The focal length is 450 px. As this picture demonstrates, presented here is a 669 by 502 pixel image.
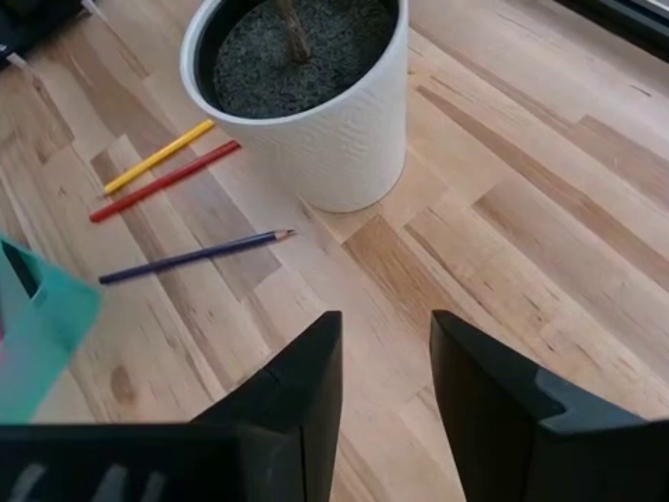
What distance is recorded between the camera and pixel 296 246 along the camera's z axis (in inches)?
14.06

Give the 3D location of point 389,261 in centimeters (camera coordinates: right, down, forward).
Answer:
(4.1, 0.8, 33.2)

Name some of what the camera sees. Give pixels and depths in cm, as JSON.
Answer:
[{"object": "pot", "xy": [311, 133], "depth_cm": 23.4}]

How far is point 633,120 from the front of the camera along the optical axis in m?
0.322

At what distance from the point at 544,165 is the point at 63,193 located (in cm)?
43.9

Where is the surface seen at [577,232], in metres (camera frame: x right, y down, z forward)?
(0.167, -0.013, 0.303)

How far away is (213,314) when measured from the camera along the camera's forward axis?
354 mm

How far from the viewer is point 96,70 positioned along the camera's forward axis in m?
0.507

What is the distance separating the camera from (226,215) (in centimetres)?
38.6

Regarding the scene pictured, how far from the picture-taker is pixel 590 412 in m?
0.060

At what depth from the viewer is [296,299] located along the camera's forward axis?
0.340 meters

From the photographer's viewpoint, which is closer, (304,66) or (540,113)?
(304,66)

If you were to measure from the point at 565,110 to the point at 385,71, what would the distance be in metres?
0.189

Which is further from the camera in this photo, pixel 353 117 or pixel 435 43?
pixel 435 43

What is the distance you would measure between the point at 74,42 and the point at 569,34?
0.534 m

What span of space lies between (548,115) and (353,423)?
0.270 metres

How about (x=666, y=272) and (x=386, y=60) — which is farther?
(x=666, y=272)

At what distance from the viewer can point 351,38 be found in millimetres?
263
